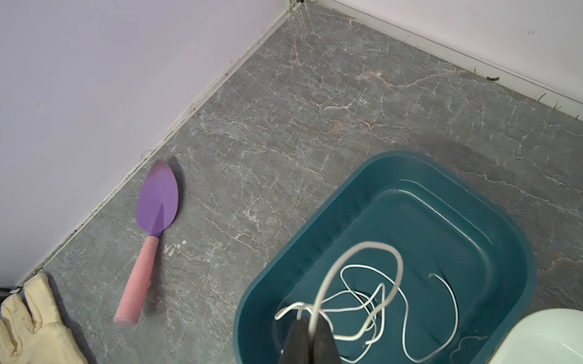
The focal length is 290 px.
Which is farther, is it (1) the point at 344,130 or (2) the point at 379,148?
(1) the point at 344,130

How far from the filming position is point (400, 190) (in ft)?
1.038

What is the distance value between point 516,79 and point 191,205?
45.1cm

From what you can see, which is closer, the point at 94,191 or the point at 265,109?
the point at 265,109

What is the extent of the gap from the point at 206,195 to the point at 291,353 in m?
0.363

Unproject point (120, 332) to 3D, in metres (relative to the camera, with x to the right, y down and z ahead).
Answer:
(-0.214, 0.178, 0.384)

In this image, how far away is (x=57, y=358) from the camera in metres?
0.388

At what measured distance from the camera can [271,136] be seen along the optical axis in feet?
1.373

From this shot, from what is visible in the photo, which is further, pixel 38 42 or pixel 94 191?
pixel 94 191

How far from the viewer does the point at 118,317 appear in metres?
0.346

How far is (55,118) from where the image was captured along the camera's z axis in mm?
430

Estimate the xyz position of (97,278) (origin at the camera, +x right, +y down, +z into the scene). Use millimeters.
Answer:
(-273, 127, 430)

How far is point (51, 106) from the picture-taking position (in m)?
0.419

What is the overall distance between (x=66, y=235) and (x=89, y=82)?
0.861 feet

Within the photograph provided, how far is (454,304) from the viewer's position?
26.4 cm

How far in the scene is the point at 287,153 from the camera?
1.309 feet

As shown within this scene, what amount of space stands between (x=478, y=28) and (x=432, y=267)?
28.2 cm

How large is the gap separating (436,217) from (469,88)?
6.58 inches

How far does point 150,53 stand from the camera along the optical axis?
0.465 meters

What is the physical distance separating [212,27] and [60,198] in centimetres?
36.9

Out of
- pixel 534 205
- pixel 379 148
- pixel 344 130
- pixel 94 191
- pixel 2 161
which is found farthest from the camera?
pixel 94 191

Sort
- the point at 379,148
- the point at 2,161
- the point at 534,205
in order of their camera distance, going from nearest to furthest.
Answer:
the point at 534,205 < the point at 379,148 < the point at 2,161

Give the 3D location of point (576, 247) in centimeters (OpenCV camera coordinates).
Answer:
(26.2, 5.7, 25.1)
